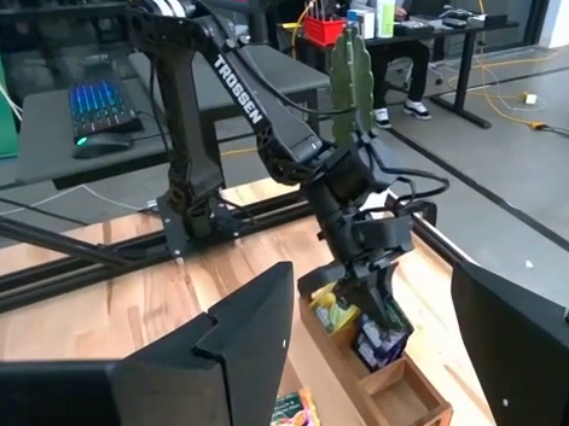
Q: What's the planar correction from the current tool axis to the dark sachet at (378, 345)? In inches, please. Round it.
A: 1 inch to the right, 11 inches down
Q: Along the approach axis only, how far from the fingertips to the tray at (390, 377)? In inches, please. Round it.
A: About 11 inches
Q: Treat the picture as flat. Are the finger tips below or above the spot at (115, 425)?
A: Above
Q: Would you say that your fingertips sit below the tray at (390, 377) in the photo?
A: No
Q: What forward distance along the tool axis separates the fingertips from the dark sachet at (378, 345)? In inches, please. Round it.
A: About 12 inches
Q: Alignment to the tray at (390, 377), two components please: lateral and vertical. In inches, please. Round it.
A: 2 inches to the right, 12 inches down
